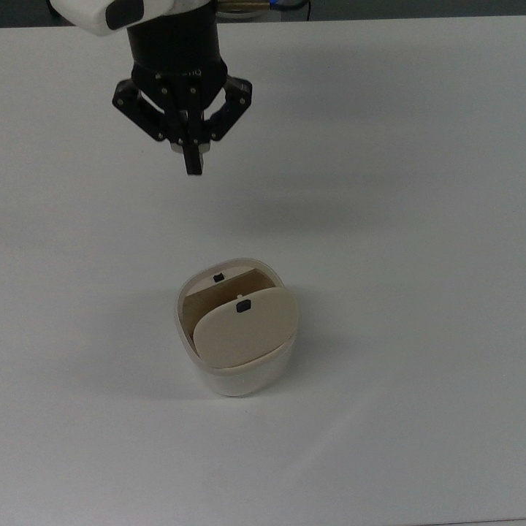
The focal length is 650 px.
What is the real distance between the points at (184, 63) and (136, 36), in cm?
4.2
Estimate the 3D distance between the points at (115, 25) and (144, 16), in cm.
2.4
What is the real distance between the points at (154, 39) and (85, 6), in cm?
6.9
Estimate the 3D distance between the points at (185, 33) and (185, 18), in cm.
1.1
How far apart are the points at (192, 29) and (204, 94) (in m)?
0.074
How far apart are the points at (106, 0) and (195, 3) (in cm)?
7.2
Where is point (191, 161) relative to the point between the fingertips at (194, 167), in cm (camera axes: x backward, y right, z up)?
0.9, -0.2, 0.5
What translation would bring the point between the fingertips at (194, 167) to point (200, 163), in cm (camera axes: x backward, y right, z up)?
1.4, 0.8, 0.2
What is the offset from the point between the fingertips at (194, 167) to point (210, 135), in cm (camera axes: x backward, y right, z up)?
4.5, 2.1, 2.4
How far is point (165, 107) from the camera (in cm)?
58.6
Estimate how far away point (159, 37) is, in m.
0.516
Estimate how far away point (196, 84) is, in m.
0.572
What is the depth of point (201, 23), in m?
0.522
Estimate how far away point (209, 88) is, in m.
0.579
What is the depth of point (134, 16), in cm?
47.8
